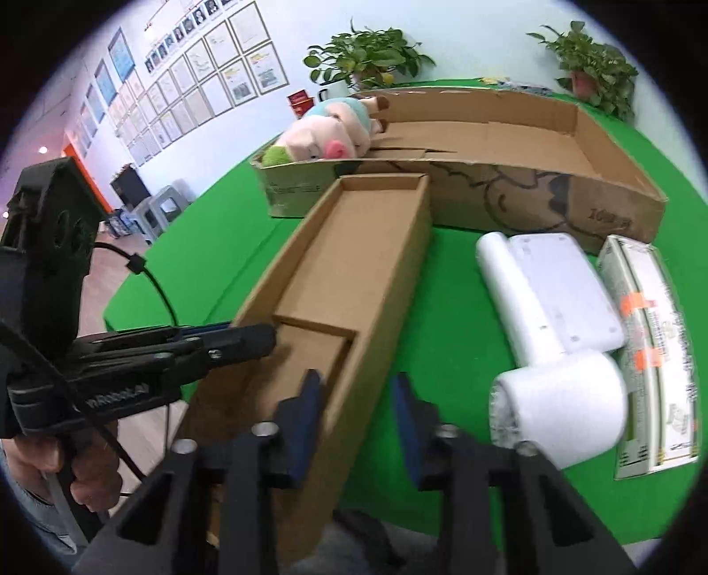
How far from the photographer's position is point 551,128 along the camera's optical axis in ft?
1.005

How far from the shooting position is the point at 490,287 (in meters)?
0.167

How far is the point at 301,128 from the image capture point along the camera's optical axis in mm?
251

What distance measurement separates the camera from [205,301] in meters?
0.261

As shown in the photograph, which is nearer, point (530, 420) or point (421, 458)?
point (421, 458)

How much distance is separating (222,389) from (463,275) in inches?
7.21

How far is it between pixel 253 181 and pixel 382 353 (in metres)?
0.451

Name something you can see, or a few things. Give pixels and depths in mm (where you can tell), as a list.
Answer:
- white hair dryer (558, 389): 88 mm
- white-and-green carton (655, 336)

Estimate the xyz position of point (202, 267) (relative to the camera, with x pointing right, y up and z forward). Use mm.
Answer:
(-199, 50, 306)

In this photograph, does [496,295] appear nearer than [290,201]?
Yes

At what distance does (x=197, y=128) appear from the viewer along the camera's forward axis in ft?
5.023

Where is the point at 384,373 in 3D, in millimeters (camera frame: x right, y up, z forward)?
(16, -39, 154)

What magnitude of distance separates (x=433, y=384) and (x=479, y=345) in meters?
0.039

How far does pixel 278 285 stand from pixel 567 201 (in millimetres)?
226

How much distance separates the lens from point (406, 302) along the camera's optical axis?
0.177 meters

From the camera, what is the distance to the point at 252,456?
0.062 meters

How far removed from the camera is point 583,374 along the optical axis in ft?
0.288

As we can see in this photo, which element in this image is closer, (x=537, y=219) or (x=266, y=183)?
(x=537, y=219)
